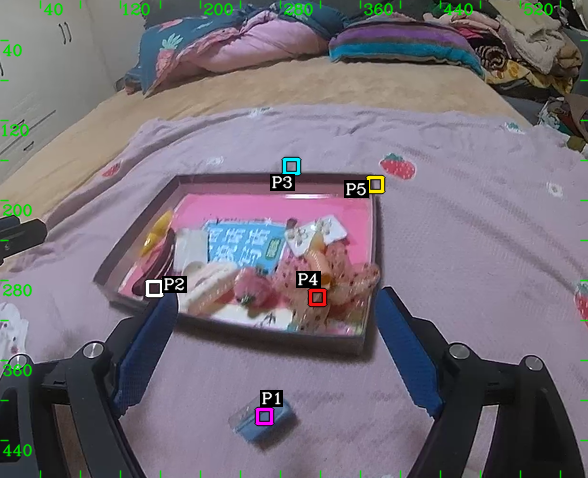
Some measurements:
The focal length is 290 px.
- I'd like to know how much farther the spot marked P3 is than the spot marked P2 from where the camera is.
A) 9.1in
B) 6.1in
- B
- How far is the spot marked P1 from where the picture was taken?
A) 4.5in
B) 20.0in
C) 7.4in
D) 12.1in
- C
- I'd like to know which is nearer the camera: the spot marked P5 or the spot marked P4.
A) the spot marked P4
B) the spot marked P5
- A
